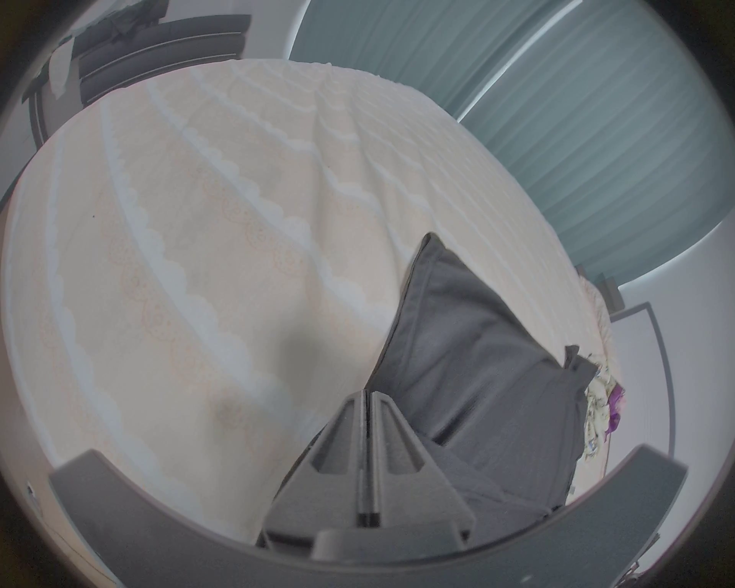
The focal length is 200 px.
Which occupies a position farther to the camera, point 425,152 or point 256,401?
point 425,152

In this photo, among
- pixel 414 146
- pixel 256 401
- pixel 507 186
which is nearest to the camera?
pixel 256 401

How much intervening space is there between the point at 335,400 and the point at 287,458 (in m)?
0.04

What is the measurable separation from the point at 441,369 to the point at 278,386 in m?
0.11

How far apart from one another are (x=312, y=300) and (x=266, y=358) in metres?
0.04

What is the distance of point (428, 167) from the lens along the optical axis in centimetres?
27.2

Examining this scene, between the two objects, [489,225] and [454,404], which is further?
[489,225]

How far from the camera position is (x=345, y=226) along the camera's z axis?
5.89 inches

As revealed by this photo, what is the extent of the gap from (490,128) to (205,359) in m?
1.59

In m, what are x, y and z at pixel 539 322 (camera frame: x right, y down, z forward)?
(0.290, 0.047, 0.266)

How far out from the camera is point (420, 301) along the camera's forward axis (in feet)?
0.48

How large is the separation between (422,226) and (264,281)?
0.523 feet

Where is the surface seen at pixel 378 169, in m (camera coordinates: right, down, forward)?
(0.013, -0.144, 0.204)

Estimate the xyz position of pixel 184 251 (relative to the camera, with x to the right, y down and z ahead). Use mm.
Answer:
(-108, -26, 91)

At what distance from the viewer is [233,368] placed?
0.09 m

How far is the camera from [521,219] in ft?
1.51

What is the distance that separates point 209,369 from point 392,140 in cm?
35.1

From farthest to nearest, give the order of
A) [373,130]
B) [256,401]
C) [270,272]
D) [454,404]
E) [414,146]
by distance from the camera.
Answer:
[414,146]
[373,130]
[454,404]
[270,272]
[256,401]

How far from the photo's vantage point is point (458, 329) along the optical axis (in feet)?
0.51

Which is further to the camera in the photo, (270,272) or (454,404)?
(454,404)

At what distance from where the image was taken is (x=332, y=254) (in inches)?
5.38

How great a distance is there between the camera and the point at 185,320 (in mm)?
81

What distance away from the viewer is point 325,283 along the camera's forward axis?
0.414ft
